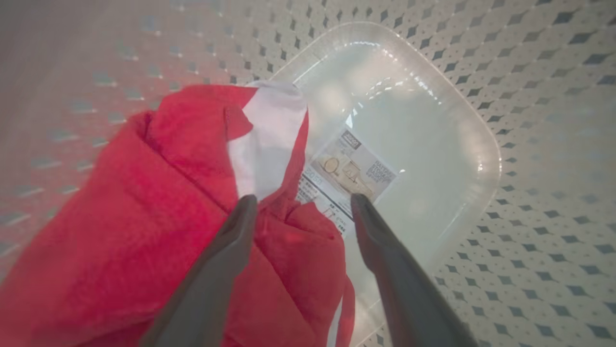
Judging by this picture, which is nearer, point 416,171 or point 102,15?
point 102,15

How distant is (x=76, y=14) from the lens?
0.263 ft

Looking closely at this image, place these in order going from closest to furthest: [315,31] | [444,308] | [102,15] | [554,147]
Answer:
[444,308], [102,15], [554,147], [315,31]

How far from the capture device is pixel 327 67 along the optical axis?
7.51 inches

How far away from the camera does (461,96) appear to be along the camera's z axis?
16.0 centimetres

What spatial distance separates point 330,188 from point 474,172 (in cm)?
10.7

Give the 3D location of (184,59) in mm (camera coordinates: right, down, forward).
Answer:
(-73, -73, 135)

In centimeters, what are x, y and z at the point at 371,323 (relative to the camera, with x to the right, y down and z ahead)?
(4.7, 10.3, 17.3)

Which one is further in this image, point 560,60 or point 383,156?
point 383,156

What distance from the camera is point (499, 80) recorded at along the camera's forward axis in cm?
13.3

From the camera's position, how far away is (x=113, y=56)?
103mm

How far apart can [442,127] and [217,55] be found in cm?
17.4

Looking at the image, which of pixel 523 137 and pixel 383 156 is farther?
pixel 383 156

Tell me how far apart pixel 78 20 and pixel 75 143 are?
6.0 cm

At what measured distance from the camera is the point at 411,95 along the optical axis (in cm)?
18.6

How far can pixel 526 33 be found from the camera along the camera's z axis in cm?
10.8

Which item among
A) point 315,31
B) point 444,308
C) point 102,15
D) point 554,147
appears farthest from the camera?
point 315,31

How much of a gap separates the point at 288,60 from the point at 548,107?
16.8cm

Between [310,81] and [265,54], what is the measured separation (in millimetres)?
40

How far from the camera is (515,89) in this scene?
12.9 centimetres

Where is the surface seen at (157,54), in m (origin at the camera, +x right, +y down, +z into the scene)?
(-0.080, -0.069, 0.120)

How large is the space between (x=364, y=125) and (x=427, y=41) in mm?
72

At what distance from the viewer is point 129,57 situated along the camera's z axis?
10.9cm
